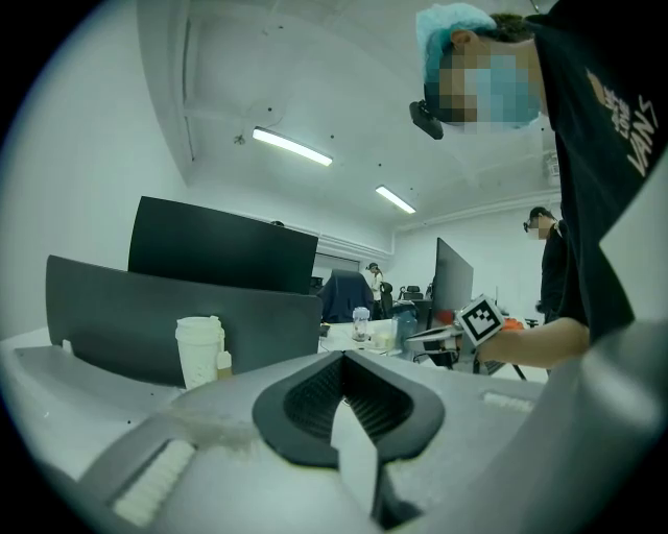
> Guess how far the spot at pixel column 291, row 222 is from the lens. Give it in m.
About 3.18 metres.
> Depth to the spot at pixel column 248, row 301, please. Give it in m.
About 0.32 metres.
> How far does the camera sit from the spot at pixel column 319, row 238? Give it in m.
About 3.49 metres.
> Distance of the spot at pixel column 333, row 153 from the lens? Give it in m.
About 2.60 metres.
> Not the pixel distance, the real one: how far is the spot at pixel column 319, row 238 from the spot at pixel column 444, row 148? Give it in m.
About 3.02 metres.
> How far is the spot at pixel column 220, row 270 from me, looking through this camera? Give it in m.
About 0.41 metres.
